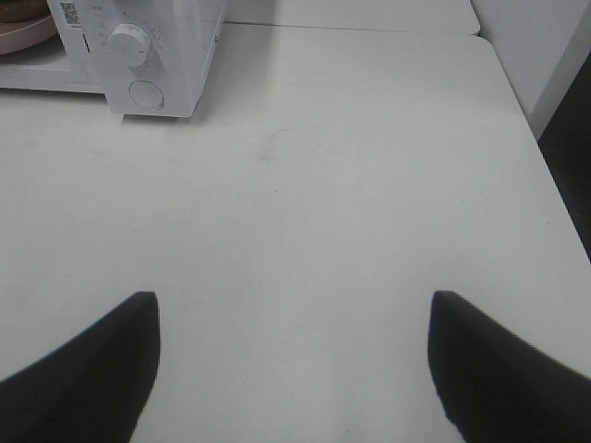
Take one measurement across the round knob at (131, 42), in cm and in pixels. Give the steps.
True size ≈ 3.1 cm
Edges: (120, 54), (143, 31)
Apparent size = √((143 − 120)² + (54 − 31)²) = 33 px
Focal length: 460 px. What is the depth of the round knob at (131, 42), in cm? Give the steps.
Depth = focal length × true size ÷ apparent size = 460 × 3.1 ÷ 33 = 43.2 cm
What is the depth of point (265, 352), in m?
0.365
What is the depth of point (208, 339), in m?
0.371
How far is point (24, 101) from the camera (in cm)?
55.6
